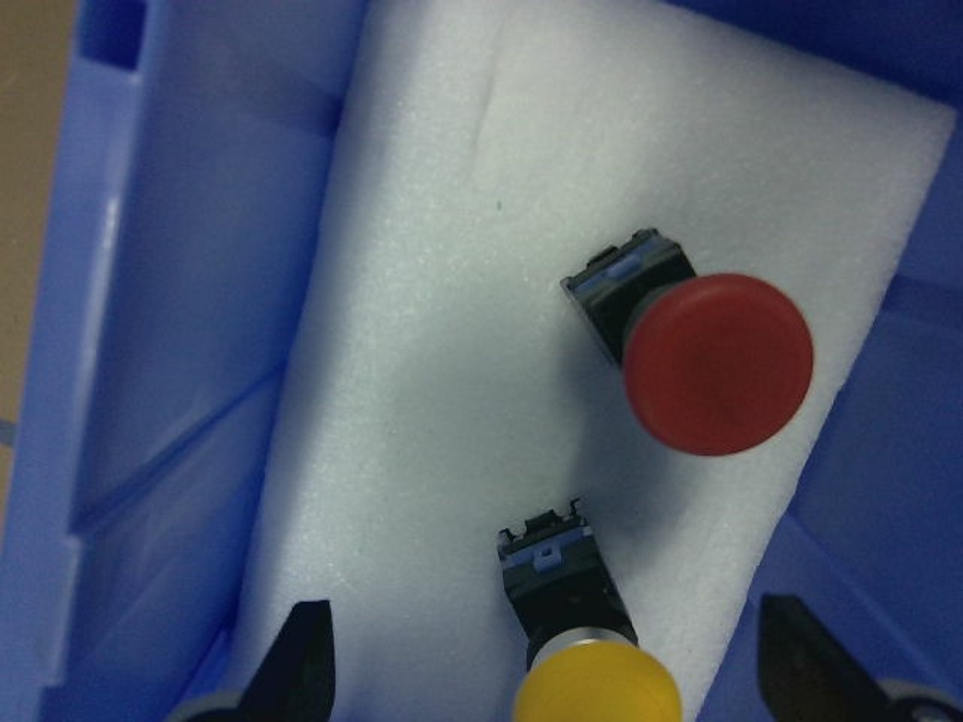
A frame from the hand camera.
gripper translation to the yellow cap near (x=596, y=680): 1.2 cm right, 1.2 cm down, 0.6 cm back.
